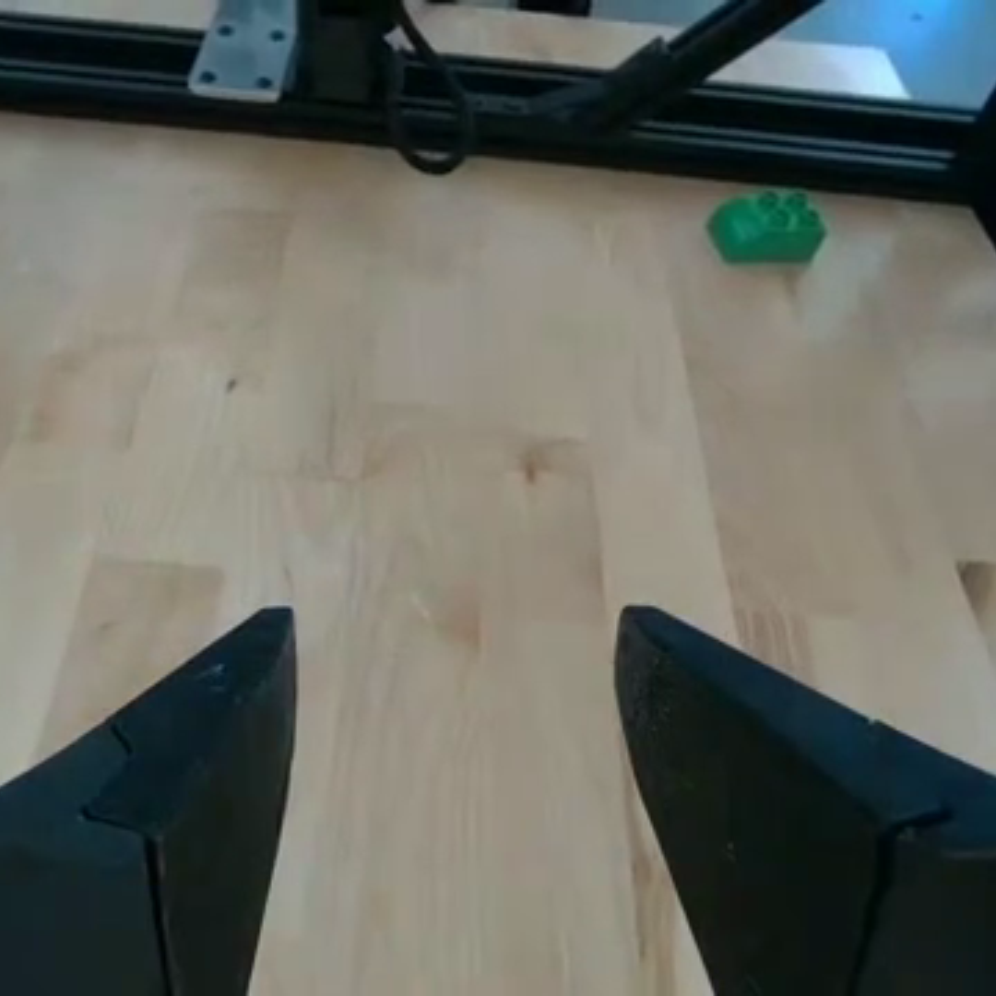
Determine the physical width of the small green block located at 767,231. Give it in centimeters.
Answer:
About 4 centimeters across.
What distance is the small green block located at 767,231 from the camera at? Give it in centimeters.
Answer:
44 centimeters from the camera.
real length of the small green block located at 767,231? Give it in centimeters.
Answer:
My estimate is 5 centimeters.
